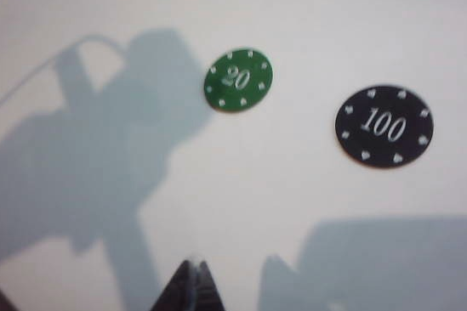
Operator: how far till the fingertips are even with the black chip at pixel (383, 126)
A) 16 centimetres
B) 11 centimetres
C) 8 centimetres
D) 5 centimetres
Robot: C) 8 centimetres
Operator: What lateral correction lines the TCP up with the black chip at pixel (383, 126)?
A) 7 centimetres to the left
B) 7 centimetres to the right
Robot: B) 7 centimetres to the right
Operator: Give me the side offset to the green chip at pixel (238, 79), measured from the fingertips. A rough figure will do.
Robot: 1 centimetre to the right
